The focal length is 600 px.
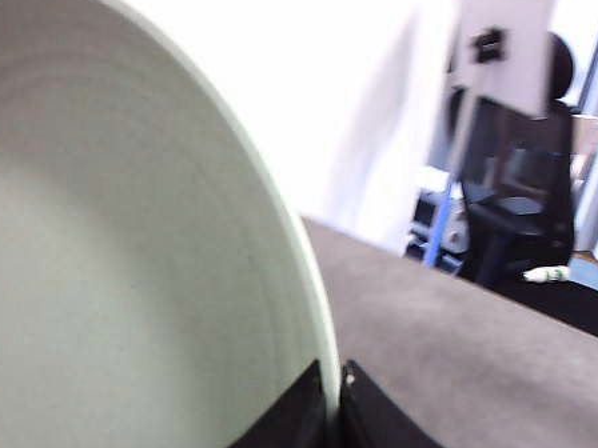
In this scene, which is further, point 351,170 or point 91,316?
point 351,170

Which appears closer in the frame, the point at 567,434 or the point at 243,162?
the point at 243,162

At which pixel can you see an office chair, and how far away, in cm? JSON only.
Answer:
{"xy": [590, 308], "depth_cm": 164.2}

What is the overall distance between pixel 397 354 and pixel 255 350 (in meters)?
0.59

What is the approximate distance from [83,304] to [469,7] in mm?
1213

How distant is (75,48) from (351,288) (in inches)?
28.40

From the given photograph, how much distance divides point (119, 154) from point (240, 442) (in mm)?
96

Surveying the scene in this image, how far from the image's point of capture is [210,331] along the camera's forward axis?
0.531ft

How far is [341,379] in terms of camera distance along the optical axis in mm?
118

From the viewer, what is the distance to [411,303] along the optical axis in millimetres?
839

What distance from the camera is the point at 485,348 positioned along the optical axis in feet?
2.49

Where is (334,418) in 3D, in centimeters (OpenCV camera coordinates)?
(0.7, 3.8, 11.5)

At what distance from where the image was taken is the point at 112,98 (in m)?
0.16

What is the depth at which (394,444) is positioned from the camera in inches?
3.54

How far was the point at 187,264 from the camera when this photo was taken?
0.531 ft

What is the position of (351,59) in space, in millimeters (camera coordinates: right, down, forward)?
(98, -304, 1136)

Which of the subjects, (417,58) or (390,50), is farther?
(417,58)

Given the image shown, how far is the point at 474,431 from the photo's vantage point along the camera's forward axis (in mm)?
605
